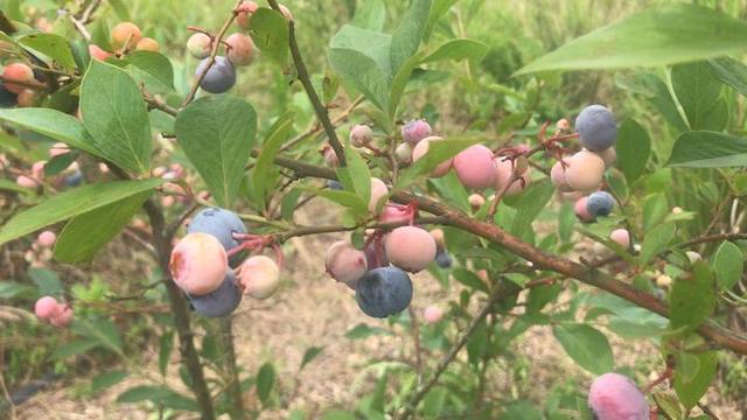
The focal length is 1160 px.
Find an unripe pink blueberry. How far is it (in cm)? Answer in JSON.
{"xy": [199, 264], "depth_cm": 24.8}
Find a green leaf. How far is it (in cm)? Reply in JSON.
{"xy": [116, 117], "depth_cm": 25.8}
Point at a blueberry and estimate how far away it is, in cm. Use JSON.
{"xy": [384, 292], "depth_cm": 28.8}
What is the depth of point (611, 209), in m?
0.376
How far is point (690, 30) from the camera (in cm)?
19.1
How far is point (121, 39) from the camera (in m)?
0.352
